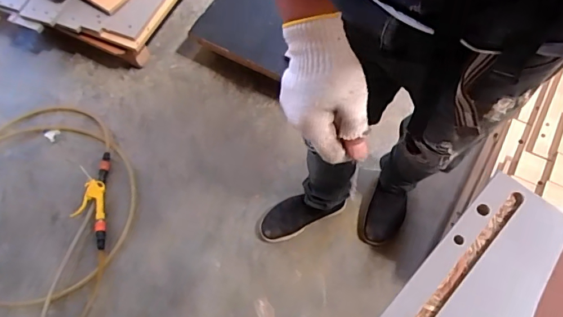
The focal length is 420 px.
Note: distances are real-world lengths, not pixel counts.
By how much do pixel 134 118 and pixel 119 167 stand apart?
0.16m

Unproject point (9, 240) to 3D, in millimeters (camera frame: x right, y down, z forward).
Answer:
(-738, 222, 1141)

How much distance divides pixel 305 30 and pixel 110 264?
0.93m

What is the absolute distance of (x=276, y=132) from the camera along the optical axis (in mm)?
1265

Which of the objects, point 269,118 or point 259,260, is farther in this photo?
point 269,118

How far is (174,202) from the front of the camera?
3.868 ft

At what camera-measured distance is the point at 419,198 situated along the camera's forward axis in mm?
1113

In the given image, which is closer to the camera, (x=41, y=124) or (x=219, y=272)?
(x=219, y=272)

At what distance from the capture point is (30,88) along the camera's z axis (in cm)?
130.1

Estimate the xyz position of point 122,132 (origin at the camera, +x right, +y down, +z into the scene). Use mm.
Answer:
(-476, -77, 1260)

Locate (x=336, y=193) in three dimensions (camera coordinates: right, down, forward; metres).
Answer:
(0.129, 0.081, 0.990)

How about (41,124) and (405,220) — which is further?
(41,124)

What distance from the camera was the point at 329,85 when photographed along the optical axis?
0.39m

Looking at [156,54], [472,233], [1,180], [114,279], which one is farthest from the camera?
[156,54]

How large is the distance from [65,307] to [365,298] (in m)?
0.75

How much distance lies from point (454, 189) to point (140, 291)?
0.87 metres

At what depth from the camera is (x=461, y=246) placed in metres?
0.31

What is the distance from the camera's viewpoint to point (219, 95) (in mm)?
1328

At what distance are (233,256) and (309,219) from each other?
0.22 metres

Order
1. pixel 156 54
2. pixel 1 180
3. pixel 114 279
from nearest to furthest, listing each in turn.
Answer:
pixel 114 279 < pixel 1 180 < pixel 156 54

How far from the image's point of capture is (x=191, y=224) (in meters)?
1.15

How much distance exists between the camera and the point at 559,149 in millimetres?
865

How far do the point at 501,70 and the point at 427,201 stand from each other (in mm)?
694
